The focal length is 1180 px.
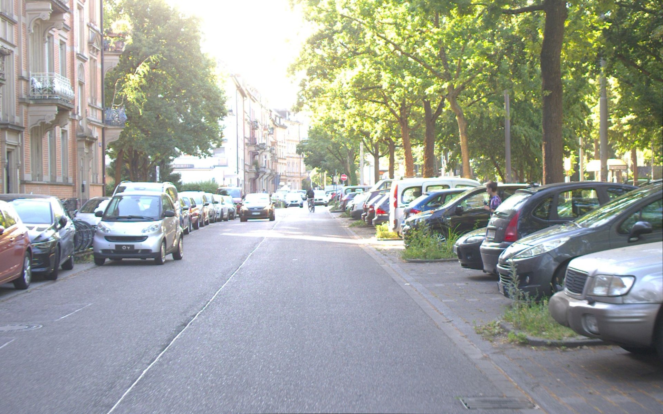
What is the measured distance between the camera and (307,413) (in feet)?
26.5

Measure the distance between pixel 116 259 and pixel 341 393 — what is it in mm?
17932

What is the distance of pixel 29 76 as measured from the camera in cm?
4112

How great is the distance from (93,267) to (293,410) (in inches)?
638

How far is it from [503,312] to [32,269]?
793 centimetres

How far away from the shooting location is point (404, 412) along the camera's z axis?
8.15 meters

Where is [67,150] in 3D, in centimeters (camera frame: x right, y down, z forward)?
(-1048, -207, 4726)

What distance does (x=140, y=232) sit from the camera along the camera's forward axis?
977 inches

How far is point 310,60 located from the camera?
49.3 meters

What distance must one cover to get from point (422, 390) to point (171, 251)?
1646 centimetres

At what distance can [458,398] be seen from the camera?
28.4ft

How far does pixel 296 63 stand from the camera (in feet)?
162

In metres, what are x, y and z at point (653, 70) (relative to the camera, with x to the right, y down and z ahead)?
(9.54, -3.87, 34.79)

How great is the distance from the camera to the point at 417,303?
1596 centimetres

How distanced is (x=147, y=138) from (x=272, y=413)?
61.0 m

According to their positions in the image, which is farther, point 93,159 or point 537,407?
point 93,159

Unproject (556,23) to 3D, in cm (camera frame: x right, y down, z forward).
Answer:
(576, -450, 2996)

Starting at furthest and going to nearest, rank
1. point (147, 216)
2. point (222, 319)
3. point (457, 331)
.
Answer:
point (147, 216) → point (222, 319) → point (457, 331)

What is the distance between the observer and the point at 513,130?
63.5 metres

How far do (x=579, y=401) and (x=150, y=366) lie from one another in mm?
3800

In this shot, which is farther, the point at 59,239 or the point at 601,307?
the point at 59,239

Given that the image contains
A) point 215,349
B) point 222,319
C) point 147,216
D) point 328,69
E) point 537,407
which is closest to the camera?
point 537,407

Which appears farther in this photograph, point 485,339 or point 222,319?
point 222,319
